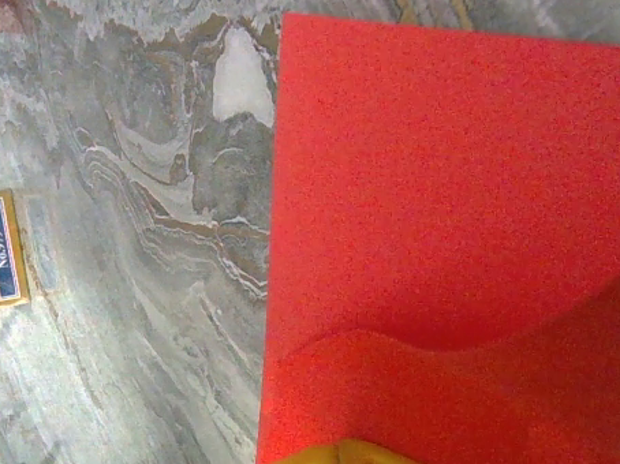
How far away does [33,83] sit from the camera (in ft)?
0.706

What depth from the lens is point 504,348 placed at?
0.065 m

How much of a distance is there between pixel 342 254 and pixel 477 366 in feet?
0.092

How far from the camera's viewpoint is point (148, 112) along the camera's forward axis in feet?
0.455

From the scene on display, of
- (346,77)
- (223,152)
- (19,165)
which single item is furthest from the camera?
(19,165)

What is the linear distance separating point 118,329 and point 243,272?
0.294ft

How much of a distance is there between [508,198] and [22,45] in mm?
218

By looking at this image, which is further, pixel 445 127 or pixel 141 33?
pixel 141 33

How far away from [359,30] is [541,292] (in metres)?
0.044

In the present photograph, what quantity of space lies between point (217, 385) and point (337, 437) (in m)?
0.048

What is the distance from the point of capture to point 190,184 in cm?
12.7

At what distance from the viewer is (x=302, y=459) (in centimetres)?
8.2

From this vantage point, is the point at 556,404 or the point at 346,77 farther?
the point at 346,77

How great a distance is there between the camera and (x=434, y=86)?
0.224 feet

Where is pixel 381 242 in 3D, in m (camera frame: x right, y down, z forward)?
(0.011, 0.002, 0.078)

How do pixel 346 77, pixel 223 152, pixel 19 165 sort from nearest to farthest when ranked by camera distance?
pixel 346 77, pixel 223 152, pixel 19 165

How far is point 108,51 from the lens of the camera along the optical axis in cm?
15.3

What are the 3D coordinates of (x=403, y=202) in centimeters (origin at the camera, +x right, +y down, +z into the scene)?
(1.3, -0.4, 7.4)

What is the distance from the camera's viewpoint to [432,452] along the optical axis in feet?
0.249

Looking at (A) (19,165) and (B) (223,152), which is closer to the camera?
(B) (223,152)

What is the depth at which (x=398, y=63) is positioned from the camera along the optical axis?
0.073m

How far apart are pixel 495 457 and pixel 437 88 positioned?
0.049m

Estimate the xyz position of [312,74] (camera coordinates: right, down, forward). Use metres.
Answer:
(0.000, -0.025, 0.086)
